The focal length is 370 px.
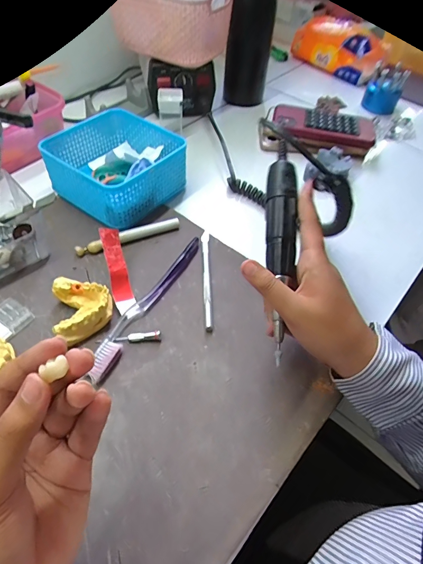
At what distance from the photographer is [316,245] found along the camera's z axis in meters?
0.289

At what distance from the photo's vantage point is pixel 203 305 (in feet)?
1.207

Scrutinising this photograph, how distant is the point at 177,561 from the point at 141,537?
0.028 meters

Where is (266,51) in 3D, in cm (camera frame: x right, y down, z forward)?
(8.3, -34.9, 56.0)

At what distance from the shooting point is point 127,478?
27.3 centimetres

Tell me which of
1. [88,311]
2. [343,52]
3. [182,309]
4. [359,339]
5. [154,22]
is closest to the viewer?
[359,339]

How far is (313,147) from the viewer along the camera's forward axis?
1.722 feet

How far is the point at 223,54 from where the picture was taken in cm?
57.6

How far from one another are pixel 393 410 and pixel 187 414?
0.528 feet

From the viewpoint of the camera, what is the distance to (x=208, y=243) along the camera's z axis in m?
0.419

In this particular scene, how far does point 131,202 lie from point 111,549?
31.3cm

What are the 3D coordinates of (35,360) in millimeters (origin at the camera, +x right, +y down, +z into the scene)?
(-84, 37, 176)

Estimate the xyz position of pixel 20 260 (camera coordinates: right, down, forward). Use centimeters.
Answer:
(-19.5, -2.2, 37.7)

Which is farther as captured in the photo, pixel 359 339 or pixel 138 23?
pixel 138 23

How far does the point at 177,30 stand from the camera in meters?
0.478

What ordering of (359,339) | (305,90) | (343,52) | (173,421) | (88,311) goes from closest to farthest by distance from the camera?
(359,339)
(173,421)
(88,311)
(343,52)
(305,90)

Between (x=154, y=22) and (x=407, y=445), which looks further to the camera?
(x=154, y=22)

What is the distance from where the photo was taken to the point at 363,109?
621 millimetres

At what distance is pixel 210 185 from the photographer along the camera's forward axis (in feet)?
1.718

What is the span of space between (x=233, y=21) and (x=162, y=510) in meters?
0.622

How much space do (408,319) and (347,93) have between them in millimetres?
539

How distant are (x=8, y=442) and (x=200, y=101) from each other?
53.0 cm

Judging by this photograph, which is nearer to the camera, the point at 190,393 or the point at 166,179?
the point at 190,393
